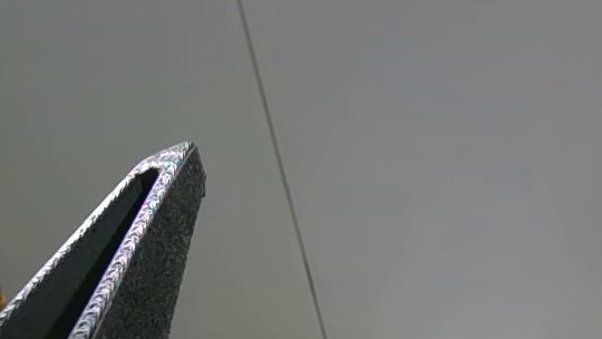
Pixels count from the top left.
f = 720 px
Query: The surface at <29, 261> or the surface at <264, 100>: which one is nearer the camera?
Result: The surface at <264, 100>
Query: The surface at <513, 41> or the surface at <232, 81>: which one is nearer the camera?
Result: The surface at <513, 41>
Query: quick q: the surface at <381, 189> under 100 centimeters from the cam? (Y/N)
Result: Y
